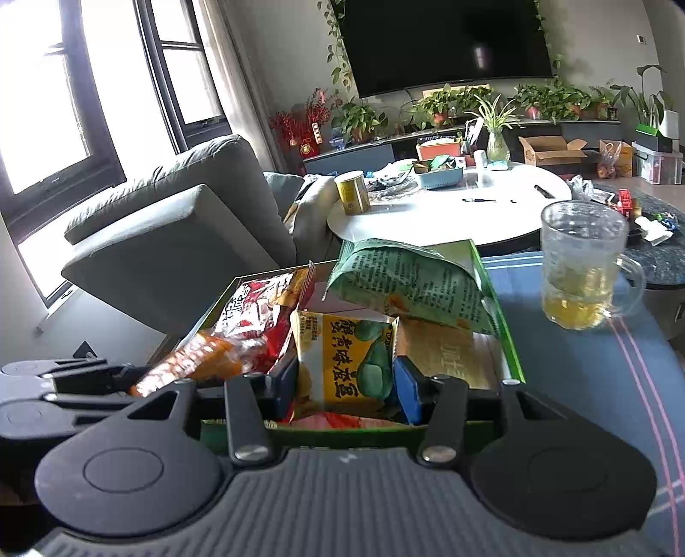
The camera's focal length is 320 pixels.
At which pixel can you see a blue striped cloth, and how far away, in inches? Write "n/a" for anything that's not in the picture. <600, 364>, 7.9 inches
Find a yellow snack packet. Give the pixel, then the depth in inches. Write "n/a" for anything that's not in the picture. <345, 358>, 5.0 inches
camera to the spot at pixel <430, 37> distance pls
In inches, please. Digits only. 69.3
